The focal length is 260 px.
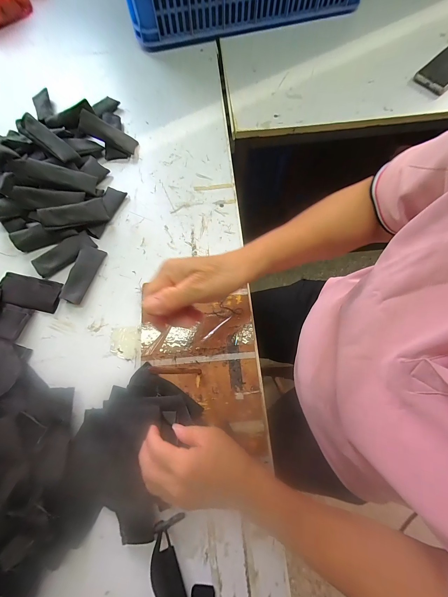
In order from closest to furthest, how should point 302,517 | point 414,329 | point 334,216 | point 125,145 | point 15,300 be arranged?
point 414,329 < point 302,517 < point 334,216 < point 15,300 < point 125,145

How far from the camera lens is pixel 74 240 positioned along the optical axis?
0.456 m

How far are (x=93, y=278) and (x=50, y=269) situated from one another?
0.237 ft

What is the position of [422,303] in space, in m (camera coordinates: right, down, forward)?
(0.170, 0.004, 0.218)

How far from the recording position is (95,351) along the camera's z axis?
1.349 ft

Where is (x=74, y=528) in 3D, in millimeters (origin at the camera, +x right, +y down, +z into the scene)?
(-186, 287, 318)

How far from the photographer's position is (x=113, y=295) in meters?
0.442

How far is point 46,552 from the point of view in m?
0.298

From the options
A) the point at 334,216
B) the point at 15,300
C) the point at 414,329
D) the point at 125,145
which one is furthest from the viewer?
the point at 125,145

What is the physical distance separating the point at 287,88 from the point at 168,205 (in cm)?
37.9

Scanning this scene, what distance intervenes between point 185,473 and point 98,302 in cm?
31.0

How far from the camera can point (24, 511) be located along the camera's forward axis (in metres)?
0.281

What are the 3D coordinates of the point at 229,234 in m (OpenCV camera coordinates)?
(0.009, -0.119, 0.477)

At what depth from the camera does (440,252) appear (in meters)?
0.206

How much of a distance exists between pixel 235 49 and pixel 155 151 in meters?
0.339

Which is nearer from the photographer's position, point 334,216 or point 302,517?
point 302,517

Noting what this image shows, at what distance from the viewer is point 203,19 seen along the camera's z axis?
0.592 meters

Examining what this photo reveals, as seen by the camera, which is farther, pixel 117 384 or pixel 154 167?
pixel 154 167

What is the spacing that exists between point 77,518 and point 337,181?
95.4cm

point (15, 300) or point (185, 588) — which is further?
point (15, 300)

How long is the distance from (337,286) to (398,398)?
0.698ft

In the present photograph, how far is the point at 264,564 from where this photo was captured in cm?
33.1

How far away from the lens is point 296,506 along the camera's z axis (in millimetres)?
250
